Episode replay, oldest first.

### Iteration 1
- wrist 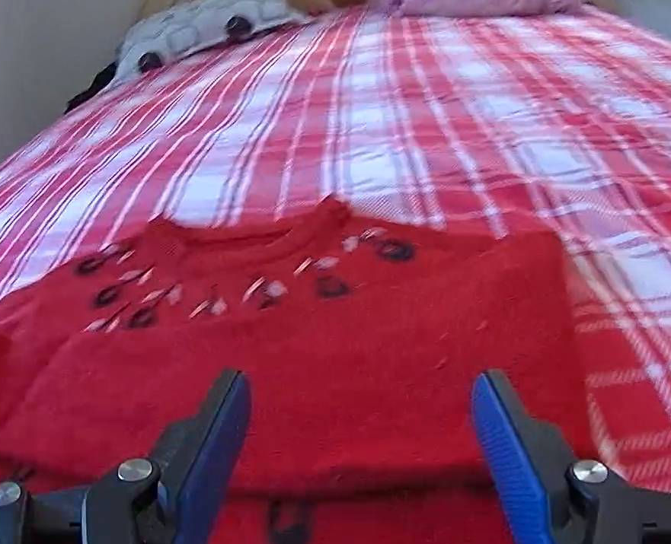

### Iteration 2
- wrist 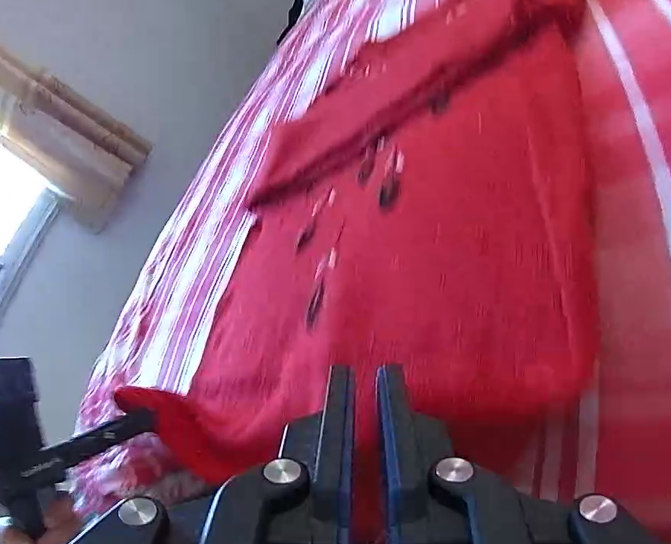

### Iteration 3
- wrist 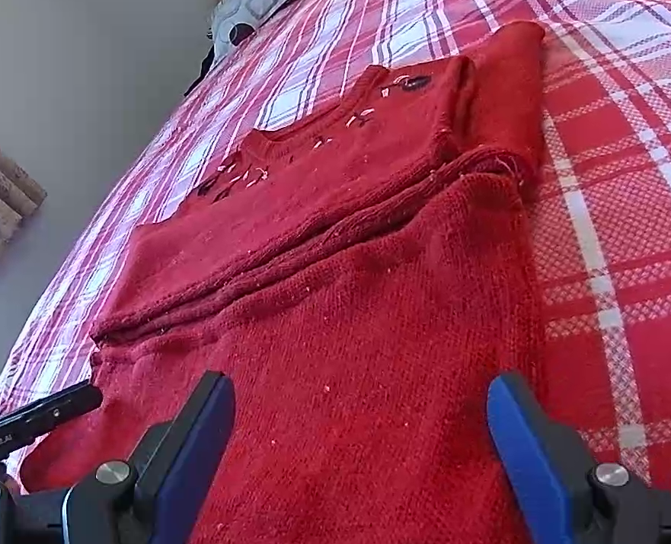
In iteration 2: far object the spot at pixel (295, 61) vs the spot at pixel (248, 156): spot at pixel (295, 61)
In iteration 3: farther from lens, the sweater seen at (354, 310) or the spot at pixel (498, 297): sweater seen at (354, 310)
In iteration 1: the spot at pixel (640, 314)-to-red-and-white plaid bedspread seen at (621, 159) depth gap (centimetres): 14.1
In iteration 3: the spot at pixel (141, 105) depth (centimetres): 202.9
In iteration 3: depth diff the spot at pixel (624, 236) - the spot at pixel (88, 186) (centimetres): -158.7
